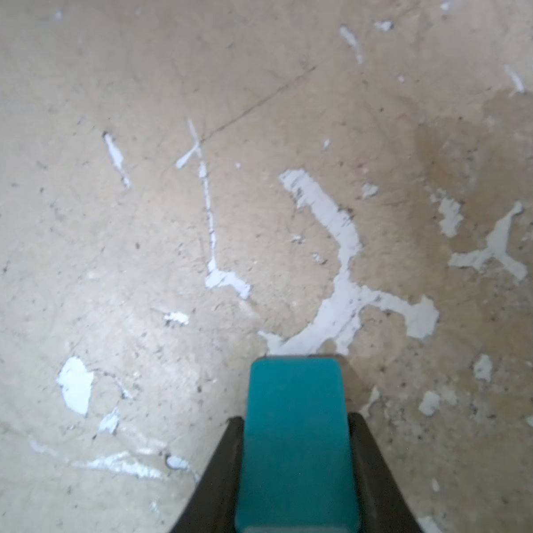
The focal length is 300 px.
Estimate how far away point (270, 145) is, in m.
0.103
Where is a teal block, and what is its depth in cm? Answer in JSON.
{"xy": [297, 482], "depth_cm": 7.5}
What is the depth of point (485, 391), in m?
0.104
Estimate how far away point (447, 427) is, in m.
0.104
